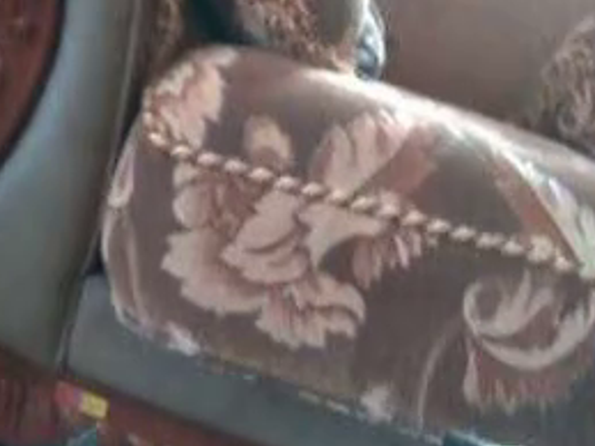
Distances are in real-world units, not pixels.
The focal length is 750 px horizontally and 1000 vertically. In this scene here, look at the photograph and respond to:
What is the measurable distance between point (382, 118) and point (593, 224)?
0.218m

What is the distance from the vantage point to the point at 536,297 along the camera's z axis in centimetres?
71.8

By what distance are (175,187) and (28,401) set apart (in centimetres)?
26.6

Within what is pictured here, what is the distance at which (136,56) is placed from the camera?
0.720 m

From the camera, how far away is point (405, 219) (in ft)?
2.310

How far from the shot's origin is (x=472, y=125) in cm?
79.2

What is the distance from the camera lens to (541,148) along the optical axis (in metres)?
0.850

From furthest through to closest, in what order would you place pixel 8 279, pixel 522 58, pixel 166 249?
1. pixel 522 58
2. pixel 8 279
3. pixel 166 249

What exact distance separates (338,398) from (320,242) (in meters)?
0.118

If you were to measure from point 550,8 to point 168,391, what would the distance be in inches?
41.53

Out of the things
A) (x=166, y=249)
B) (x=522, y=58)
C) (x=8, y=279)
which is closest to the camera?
(x=166, y=249)

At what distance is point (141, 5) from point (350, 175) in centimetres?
23.7

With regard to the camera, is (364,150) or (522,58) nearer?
(364,150)

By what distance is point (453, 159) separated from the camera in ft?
2.417

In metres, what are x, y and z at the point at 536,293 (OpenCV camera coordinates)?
(0.221, 0.048, 0.719)

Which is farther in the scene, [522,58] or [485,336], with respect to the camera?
[522,58]

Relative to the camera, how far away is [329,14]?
2.739 ft

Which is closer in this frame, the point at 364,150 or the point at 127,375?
the point at 364,150

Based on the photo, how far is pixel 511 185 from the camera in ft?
2.437

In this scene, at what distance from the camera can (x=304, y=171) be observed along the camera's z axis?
2.270 feet

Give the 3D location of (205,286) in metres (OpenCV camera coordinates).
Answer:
(-0.086, 0.043, 0.686)

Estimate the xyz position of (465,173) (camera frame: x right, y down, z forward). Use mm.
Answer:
(159, -36, 734)

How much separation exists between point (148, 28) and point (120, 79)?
0.048 metres
